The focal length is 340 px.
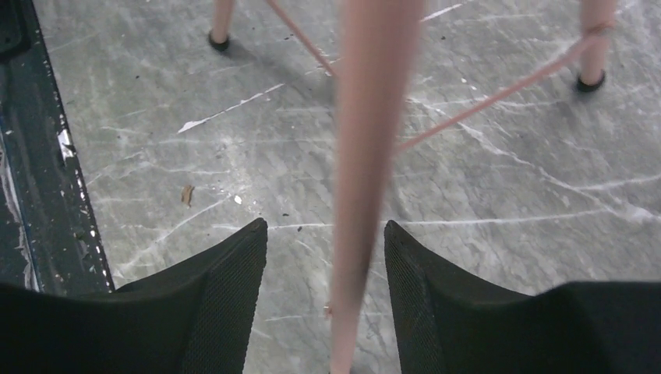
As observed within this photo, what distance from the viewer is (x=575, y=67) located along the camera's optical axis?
0.292 metres

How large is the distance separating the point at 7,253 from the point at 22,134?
0.116m

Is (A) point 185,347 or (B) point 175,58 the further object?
(B) point 175,58

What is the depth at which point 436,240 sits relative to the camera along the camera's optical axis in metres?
0.280

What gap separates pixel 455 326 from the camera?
0.058 meters

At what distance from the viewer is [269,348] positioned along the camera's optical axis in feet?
0.916

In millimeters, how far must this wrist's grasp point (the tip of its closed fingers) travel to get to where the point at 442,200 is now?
166

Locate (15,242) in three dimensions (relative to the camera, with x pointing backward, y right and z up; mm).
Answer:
(-310, -297, -53)

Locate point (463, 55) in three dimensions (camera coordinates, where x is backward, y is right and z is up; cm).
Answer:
(-30.3, 11.4, 11.7)

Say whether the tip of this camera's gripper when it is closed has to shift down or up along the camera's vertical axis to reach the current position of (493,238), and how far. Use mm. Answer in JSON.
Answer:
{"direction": "down", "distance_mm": 24}

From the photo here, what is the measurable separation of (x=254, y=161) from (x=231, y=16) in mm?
151

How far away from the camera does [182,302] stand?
0.071 m

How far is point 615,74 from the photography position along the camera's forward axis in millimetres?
287

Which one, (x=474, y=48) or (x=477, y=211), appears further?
(x=474, y=48)

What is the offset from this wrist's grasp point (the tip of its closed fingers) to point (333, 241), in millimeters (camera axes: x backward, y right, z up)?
(-139, 3, -29)

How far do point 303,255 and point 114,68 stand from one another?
268 mm

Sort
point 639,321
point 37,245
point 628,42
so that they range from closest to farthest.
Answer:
point 639,321
point 628,42
point 37,245

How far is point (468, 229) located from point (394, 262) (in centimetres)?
18.4

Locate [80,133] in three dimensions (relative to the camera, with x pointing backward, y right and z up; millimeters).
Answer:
(-329, -252, 51)

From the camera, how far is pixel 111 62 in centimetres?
33.8

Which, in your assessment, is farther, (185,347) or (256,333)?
(256,333)

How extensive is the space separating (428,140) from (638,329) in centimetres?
27.4

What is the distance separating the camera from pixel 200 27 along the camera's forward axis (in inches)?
13.16

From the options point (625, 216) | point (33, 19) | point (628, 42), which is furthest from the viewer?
point (33, 19)

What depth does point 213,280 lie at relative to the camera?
0.088 meters

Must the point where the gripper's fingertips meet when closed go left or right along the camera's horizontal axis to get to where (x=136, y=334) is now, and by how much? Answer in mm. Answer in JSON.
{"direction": "left", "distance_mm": 27}
